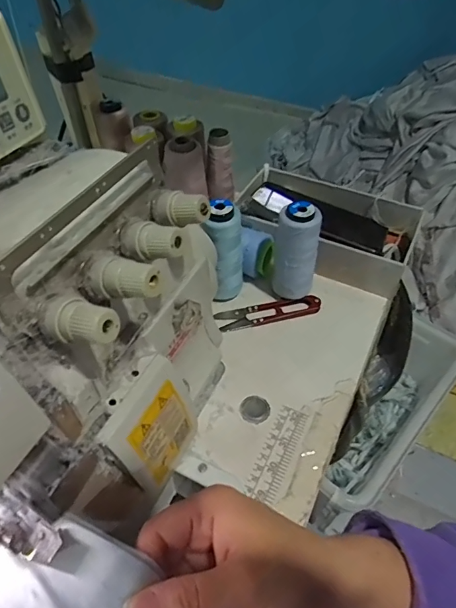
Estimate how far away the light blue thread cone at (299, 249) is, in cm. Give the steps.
Edges: (302, 200), (288, 299)
Physical size ≈ 10.1 cm
Size in pixels = √((302 - 288)² + (299 - 200)²) = 100 px
Focal length ≈ 440 px
Depth = focal length · physical size / size in pixels = 440 · 10.1 / 100 = 44.4 cm
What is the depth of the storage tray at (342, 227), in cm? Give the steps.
Edges: (237, 199), (409, 256)
Physical size ≈ 21.8 cm
Size in pixels = √((409 - 237)² + (256 - 199)²) = 181 px
Depth = focal length · physical size / size in pixels = 440 · 21.8 / 181 = 53.0 cm
